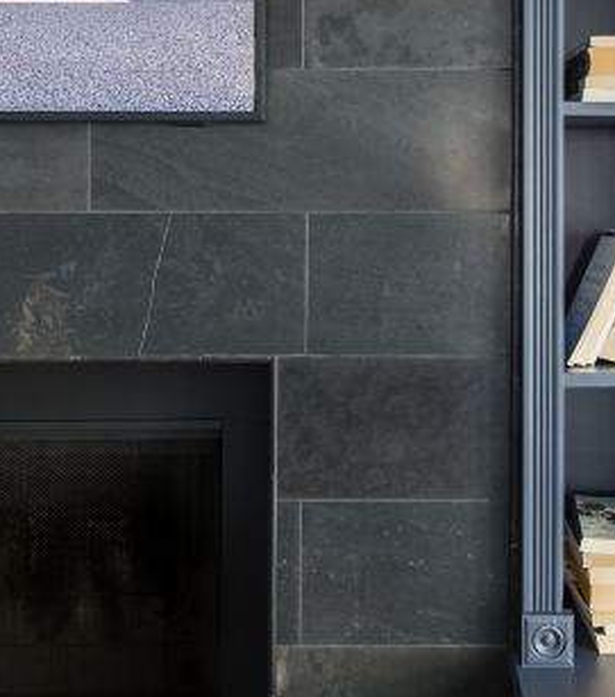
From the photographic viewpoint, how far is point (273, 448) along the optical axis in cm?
183

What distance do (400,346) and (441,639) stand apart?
1.47 feet

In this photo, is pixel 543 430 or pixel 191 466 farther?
pixel 191 466

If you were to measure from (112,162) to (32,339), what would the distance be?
0.96ft

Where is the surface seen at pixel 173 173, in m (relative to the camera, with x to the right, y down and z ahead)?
(-0.20, -0.26, 1.81)

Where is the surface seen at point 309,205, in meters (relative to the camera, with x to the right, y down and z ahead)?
(0.00, -0.22, 1.80)

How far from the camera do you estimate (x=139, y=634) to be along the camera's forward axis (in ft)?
6.85

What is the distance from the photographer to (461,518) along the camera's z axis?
1.82m

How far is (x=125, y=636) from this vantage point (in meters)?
2.09

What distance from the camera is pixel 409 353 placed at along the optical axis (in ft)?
5.92

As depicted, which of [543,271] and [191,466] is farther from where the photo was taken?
[191,466]

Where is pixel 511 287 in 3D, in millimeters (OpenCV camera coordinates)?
(308, -92, 1783)

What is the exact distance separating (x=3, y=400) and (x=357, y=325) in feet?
1.93

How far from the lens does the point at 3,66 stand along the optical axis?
1803 mm

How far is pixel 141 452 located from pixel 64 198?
1.47ft

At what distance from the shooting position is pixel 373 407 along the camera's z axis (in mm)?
1815

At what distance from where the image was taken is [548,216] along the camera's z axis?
167 cm

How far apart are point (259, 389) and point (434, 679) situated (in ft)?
1.72

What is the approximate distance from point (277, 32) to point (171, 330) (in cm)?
47

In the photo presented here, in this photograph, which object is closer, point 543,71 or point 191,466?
point 543,71

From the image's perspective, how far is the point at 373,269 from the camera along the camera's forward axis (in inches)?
70.9
